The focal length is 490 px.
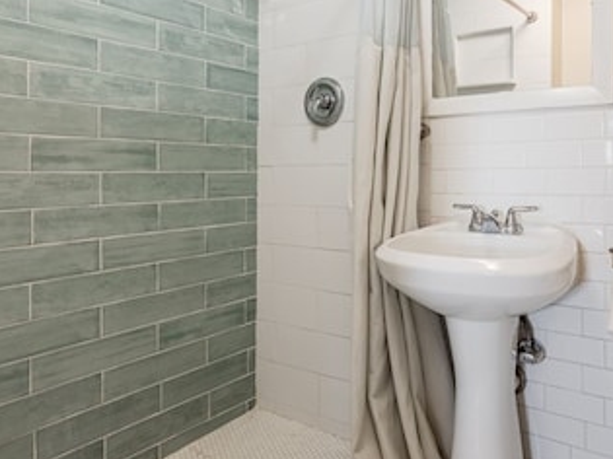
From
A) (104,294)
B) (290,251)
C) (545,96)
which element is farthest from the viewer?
(290,251)

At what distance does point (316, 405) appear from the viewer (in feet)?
6.15

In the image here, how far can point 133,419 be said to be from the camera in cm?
167

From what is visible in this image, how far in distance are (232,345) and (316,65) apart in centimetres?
108

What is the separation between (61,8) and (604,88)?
1.46 metres

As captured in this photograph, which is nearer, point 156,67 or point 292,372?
point 156,67

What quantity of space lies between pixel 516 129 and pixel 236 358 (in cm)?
130

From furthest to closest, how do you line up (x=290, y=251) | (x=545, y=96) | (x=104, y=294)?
1. (x=290, y=251)
2. (x=104, y=294)
3. (x=545, y=96)

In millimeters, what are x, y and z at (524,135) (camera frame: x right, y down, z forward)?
(616, -268, 1309)

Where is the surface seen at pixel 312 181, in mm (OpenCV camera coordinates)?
(31, -183, 1792)

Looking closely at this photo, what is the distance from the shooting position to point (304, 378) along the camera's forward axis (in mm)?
1896

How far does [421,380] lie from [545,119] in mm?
803

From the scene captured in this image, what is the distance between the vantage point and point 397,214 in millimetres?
1392

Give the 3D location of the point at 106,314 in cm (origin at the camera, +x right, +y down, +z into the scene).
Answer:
(-57, 23, 156)

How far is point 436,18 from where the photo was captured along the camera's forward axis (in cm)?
146

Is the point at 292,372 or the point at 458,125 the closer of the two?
the point at 458,125

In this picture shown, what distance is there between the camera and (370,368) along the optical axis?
1.36m

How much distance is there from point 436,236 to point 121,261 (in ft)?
3.09

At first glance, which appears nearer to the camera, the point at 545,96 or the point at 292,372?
the point at 545,96

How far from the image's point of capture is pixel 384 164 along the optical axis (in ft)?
4.49

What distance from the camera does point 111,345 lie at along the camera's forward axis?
1.59 meters

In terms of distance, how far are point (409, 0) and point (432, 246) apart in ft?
2.40

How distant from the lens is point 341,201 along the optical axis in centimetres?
172
